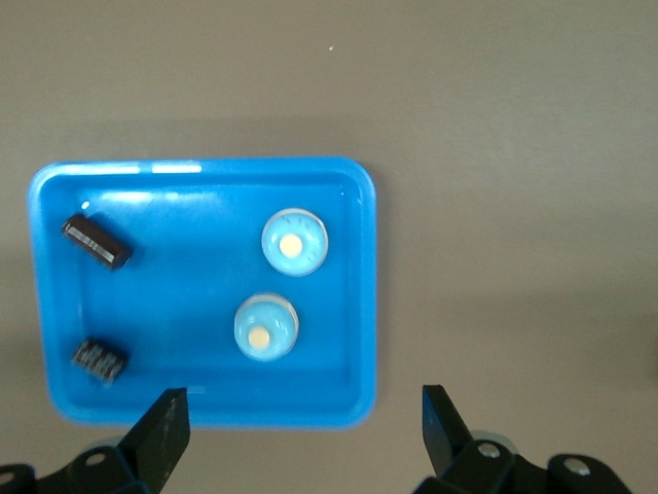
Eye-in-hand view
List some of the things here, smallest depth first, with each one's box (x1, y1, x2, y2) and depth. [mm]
1. clear round container: [261, 208, 329, 277]; 358 mm
2. clear round container: [234, 293, 299, 361]; 374 mm
3. blue plastic tray: [28, 157, 376, 428]; 403 mm

